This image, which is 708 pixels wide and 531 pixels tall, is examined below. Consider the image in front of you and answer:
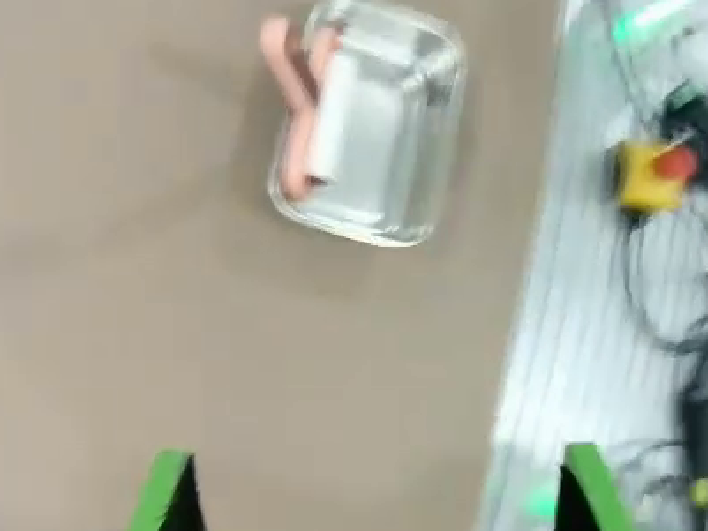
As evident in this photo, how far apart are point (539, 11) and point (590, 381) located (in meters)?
0.443

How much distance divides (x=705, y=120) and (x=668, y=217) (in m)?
0.145

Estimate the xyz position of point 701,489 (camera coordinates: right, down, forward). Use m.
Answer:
(0.476, 0.305, 0.753)

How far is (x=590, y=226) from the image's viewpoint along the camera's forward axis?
2.493ft

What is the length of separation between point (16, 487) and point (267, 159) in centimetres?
33.3

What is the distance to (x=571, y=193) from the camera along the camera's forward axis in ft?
2.480

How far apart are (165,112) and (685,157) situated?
57.2 centimetres

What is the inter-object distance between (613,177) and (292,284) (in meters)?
0.481

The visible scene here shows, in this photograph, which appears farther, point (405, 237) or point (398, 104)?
point (398, 104)

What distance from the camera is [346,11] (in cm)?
47.7

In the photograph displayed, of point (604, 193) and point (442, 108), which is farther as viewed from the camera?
point (604, 193)

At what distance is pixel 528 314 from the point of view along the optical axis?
73.0 centimetres

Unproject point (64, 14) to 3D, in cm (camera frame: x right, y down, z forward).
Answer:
(-23.6, -20.5, 46.1)

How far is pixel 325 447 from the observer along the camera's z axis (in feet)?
1.671

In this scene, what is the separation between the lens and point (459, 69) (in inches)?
19.33

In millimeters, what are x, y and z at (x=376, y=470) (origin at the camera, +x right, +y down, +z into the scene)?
(19, 171, 520)

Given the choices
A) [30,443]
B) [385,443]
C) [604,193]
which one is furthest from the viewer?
[604,193]

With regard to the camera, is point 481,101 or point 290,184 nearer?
point 290,184

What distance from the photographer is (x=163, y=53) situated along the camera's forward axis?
0.484 m

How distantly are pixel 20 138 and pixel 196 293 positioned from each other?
0.189 meters

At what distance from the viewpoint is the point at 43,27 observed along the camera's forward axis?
1.497ft

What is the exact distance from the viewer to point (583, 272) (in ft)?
2.472

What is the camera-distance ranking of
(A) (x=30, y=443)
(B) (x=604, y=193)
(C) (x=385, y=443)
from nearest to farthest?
(A) (x=30, y=443)
(C) (x=385, y=443)
(B) (x=604, y=193)
